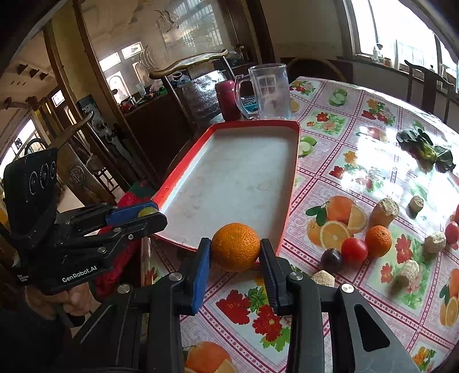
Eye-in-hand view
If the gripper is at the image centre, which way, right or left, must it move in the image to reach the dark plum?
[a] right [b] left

a

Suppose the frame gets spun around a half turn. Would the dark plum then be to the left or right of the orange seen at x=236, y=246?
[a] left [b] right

a

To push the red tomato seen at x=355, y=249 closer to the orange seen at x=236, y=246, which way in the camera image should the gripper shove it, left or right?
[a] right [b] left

b

